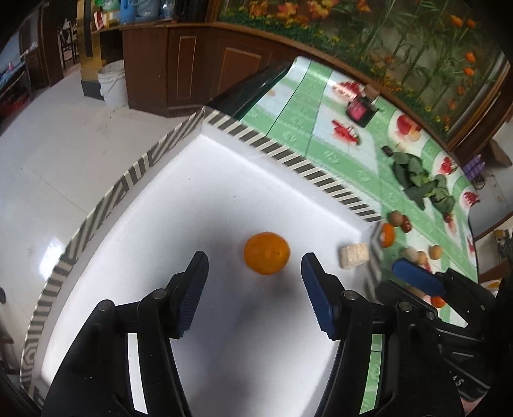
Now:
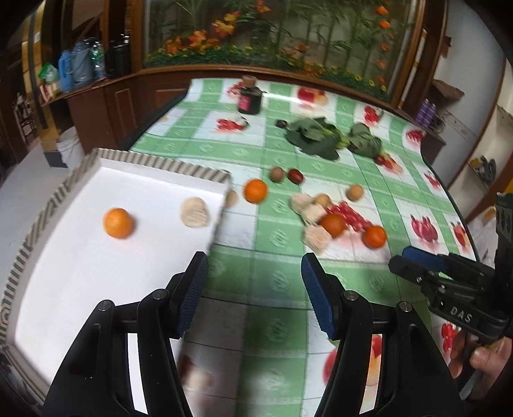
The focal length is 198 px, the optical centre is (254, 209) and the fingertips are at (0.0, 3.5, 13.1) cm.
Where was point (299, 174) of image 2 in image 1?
[408, 223]
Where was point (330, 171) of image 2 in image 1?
[421, 222]
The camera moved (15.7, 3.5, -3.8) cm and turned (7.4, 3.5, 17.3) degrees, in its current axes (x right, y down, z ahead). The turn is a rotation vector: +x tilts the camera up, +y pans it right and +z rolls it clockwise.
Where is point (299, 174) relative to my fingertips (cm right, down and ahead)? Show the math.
Same point in image 1: (408, 223)
Lens distortion: too large to triangulate
Depth ≈ 28.3 cm
Right of the camera ≈ 6.6 cm
Down from the camera ≈ -5.2 cm
From the fingertips = (right, down, depth) - fingertips = (6.6, -5.2, 28.3) - (0.0, 3.5, 13.1) = (6.6, -8.7, 15.2) cm
Between the fingers? no
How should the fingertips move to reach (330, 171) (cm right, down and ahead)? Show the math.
Same point in image 1: (421, 222)
Lens distortion: too large to triangulate
Depth ≈ 32.6 cm
Right of the camera ≈ 13.5 cm
Down from the camera ≈ -6.8 cm
From the fingertips = (right, down, depth) - fingertips = (13.5, -6.8, 32.6) - (0.0, 3.5, 13.1) = (13.5, -10.3, 19.5) cm
Between the fingers? no
